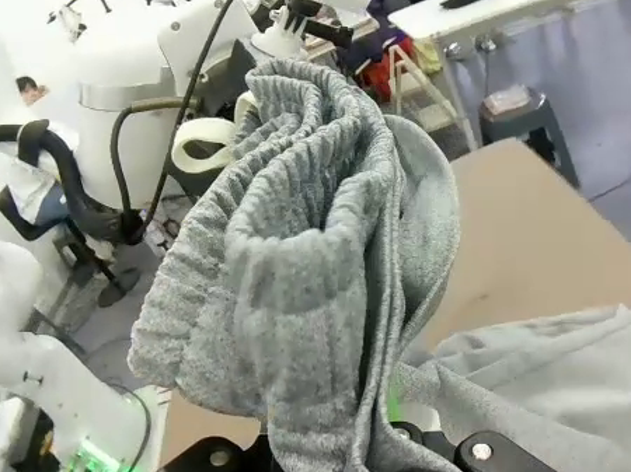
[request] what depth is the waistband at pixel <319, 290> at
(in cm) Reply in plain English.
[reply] Maybe 9.8 cm.
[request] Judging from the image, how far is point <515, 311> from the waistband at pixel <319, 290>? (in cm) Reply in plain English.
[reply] It comes to 45.2 cm.
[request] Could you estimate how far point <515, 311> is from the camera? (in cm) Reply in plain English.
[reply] Estimated at 49.5 cm.
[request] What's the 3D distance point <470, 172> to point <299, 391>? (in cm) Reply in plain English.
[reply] Approximately 70.6 cm.
